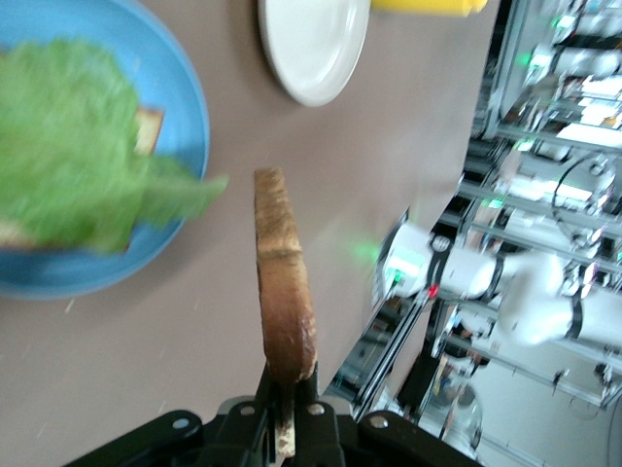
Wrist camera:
Q: Pixel (286, 132): how much farther than pixel (93, 208), in centimetres? Tell me briefly.
A: About 22.4cm.
Q: Check: pixel (515, 323) nearer than 39cm to camera? Write 1 for yes and 0 for no.
A: 0
Q: Where along the depth axis is pixel (316, 72), counting from the camera, in centimetres? Answer in a sentence.
A: It's about 45.8cm away.
Q: What's the spatial distance between pixel (93, 208) and pixel (369, 233), in centimetres? Tell me briefly.
A: Estimated: 65.4cm.
Q: Straight-line distance, pixel (515, 323) to pixel (404, 424), in centimetres? Tell me briefly.
A: Somewhere around 83.5cm.
